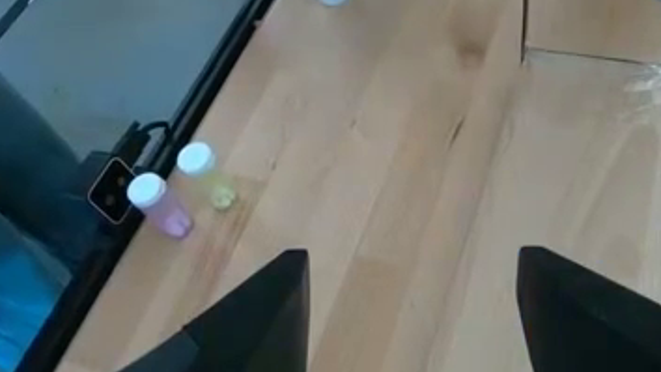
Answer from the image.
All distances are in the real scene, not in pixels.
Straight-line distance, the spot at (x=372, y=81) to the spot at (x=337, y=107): 0.04 m.
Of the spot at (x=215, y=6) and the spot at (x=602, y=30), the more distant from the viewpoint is the spot at (x=215, y=6).
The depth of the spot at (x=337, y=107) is 0.53 m.
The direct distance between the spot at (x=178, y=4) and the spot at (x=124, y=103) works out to 0.45 m.
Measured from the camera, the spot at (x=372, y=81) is 0.54 m away.
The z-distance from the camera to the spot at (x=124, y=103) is 1.89 m.
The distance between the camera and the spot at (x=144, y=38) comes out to 2.06 m.
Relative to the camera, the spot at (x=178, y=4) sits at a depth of 2.11 m.
